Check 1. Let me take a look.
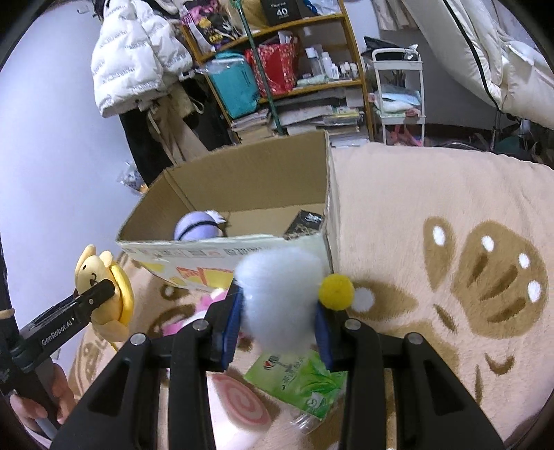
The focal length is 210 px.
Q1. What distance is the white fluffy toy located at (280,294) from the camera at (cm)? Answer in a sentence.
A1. The distance between the lens and the white fluffy toy located at (280,294) is 9.0 cm.

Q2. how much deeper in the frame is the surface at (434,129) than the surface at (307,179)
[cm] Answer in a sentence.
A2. From the camera, the surface at (434,129) is more distant than the surface at (307,179) by 66.5 cm.

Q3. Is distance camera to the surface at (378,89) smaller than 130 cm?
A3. Yep.

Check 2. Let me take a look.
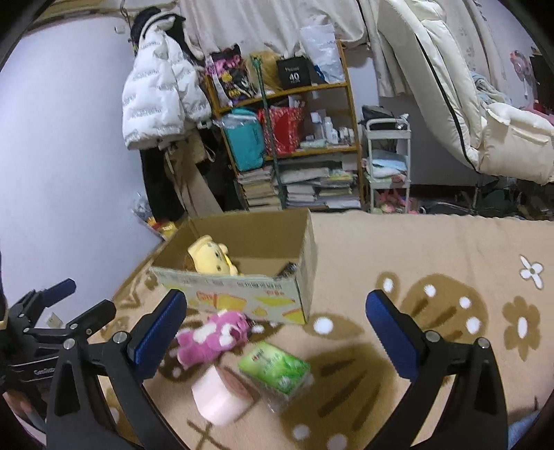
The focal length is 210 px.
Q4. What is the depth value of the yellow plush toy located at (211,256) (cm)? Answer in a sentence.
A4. From where the picture was taken, the yellow plush toy located at (211,256) is about 32.5 cm away.

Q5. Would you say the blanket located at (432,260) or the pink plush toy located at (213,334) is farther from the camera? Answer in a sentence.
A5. Of the blanket located at (432,260) and the pink plush toy located at (213,334), the more remote from the camera is the blanket.

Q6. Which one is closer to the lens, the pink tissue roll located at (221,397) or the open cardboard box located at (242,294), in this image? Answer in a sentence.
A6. Between the pink tissue roll located at (221,397) and the open cardboard box located at (242,294), the one that comes first in depth is the pink tissue roll.

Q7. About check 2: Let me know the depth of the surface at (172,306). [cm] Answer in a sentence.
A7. From where the picture was taken, the surface at (172,306) is about 9.0 cm away.

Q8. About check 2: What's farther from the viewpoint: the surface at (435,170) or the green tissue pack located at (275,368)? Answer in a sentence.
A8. Comparing how far the surface at (435,170) and the green tissue pack located at (275,368) are from the camera, the farther is the surface at (435,170).

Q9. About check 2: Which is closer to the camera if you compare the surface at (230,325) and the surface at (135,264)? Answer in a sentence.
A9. Measured from the camera, the closer of the surface at (230,325) and the surface at (135,264) is the surface at (230,325).

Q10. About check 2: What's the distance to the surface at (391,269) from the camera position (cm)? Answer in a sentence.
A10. The camera sees the surface at (391,269) at a depth of 33.1 cm.

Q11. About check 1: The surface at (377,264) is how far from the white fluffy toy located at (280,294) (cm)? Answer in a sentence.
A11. Measured in 3D, the distance from the white fluffy toy located at (280,294) to the surface at (377,264) is 16.5 cm.

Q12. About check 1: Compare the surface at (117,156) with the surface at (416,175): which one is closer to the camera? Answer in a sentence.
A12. For the surface at (117,156) versus the surface at (416,175), closer to the camera is the surface at (416,175).

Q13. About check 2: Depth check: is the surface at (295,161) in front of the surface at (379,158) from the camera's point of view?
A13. Nope.

